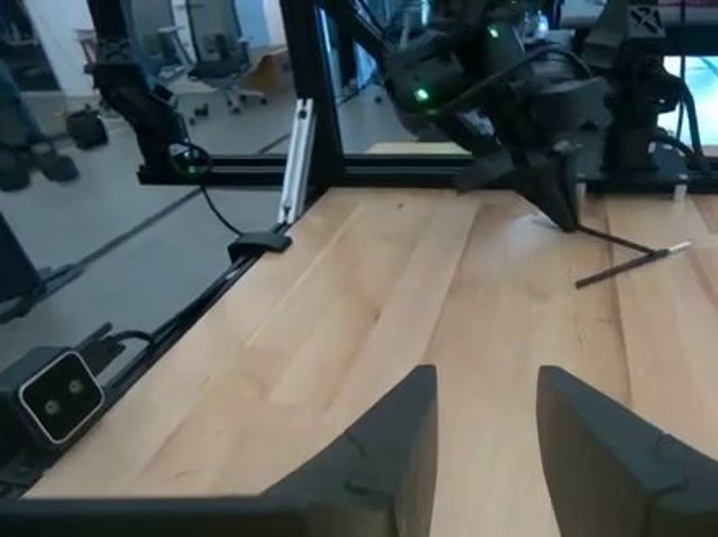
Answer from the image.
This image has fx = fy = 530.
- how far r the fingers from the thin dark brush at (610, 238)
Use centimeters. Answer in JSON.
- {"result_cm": 43.3}
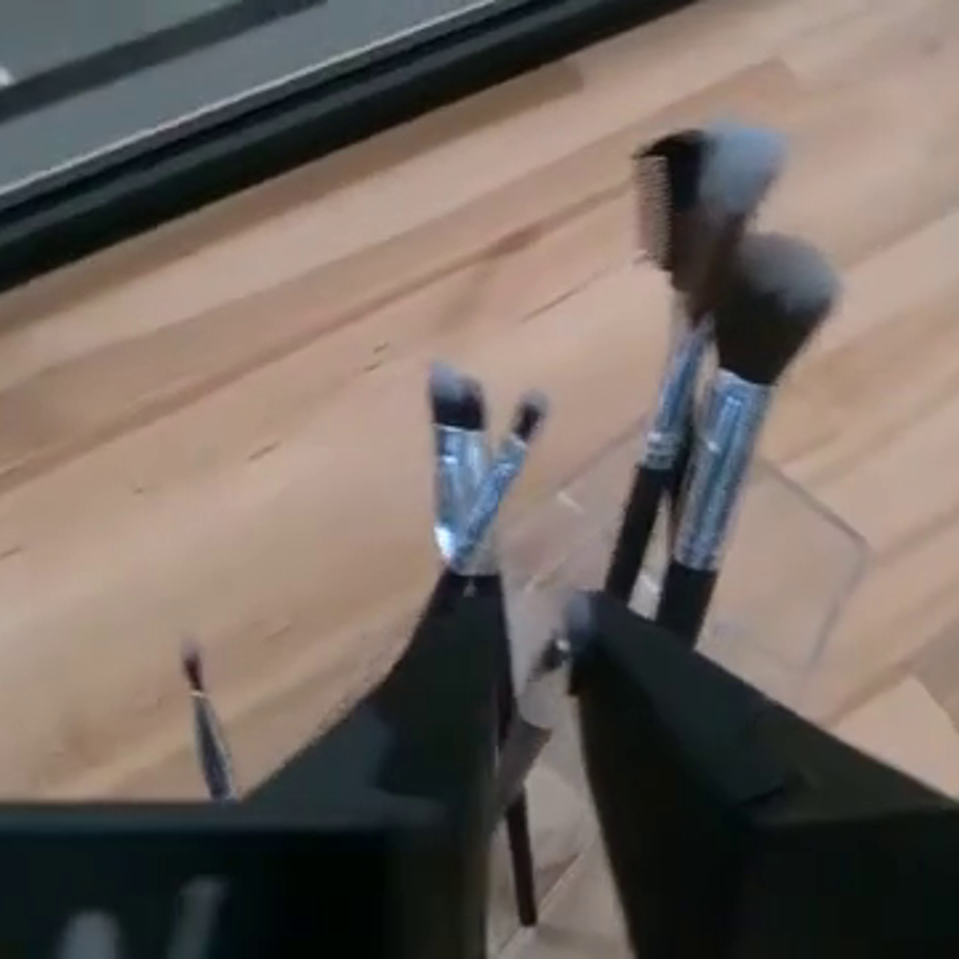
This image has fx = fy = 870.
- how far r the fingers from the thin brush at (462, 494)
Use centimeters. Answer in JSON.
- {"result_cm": 5.1}
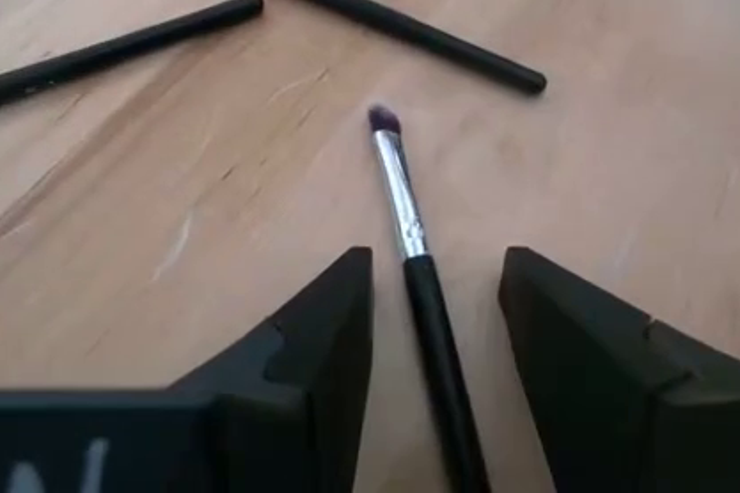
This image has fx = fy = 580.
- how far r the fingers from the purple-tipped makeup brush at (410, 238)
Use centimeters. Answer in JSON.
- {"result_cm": 1.0}
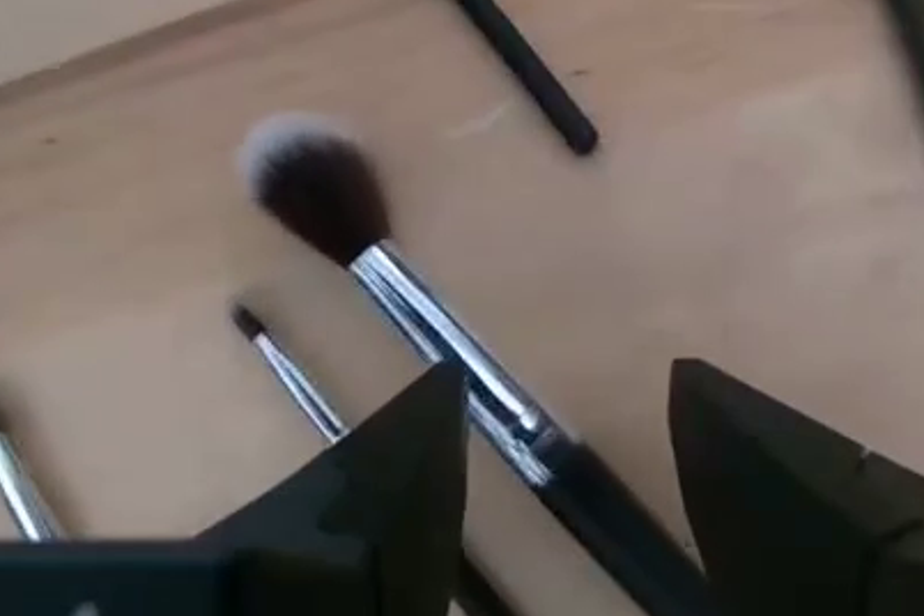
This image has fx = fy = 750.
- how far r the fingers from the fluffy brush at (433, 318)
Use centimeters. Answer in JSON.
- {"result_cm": 2.8}
